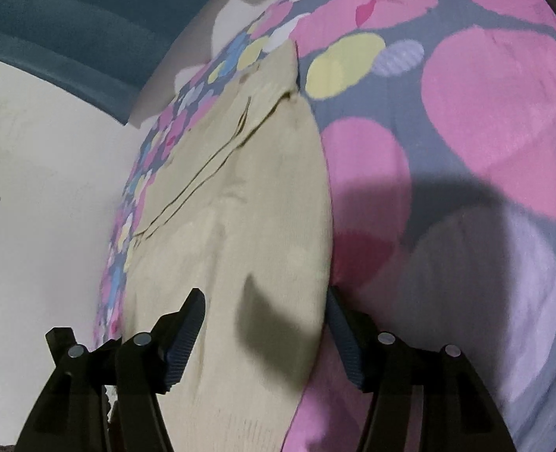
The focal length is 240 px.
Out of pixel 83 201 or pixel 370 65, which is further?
pixel 83 201

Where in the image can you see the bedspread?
(480,114)

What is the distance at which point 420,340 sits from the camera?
0.081m

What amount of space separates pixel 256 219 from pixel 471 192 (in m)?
0.143

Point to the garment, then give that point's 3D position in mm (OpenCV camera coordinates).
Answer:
[246,212], at (-26, -11, 194)

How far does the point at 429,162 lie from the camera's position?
4.02 inches

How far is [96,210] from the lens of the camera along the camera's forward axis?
111.4 centimetres

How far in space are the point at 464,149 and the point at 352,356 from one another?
0.352ft

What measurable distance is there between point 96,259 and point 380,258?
1403 millimetres

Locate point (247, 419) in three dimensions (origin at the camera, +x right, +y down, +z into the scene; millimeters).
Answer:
(-17, 120, 114)

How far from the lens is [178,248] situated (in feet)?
0.868

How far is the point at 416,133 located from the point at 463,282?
0.269ft

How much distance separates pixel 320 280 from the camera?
123 mm

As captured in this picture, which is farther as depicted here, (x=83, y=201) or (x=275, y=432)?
(x=83, y=201)

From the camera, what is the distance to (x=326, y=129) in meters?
0.170

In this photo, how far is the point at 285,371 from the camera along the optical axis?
115 millimetres

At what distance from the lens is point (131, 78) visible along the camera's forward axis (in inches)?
23.38

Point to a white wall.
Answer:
[30, 212]

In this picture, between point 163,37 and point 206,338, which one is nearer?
point 206,338

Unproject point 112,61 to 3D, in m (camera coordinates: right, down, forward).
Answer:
(-0.533, -0.550, 0.516)
